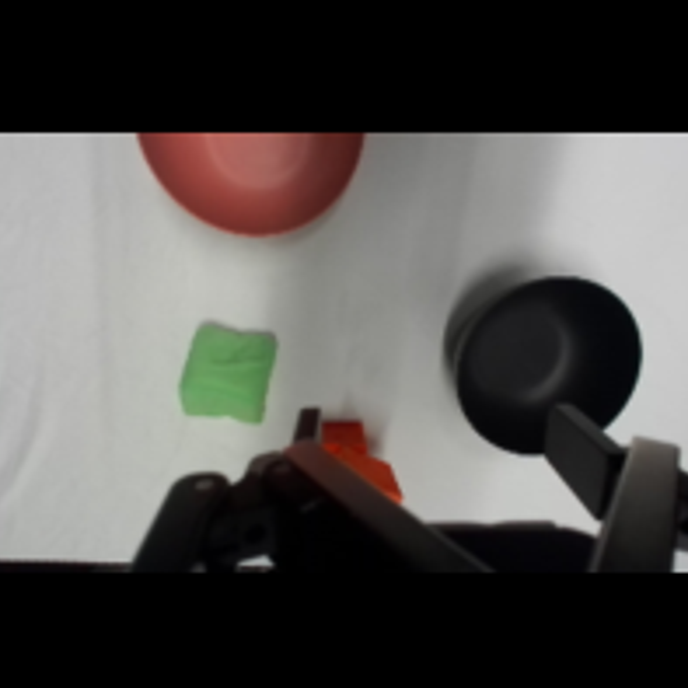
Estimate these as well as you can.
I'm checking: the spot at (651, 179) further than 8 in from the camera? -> yes
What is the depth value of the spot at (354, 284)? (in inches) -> Depth: 16.7 in.
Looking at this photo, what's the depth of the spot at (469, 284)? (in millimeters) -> Close to 432 mm.
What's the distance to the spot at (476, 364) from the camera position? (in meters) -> 0.442 m.
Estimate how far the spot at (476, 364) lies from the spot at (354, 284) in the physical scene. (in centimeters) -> Just about 15.4 cm.
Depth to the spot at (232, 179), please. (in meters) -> Somewhere near 0.381 m.
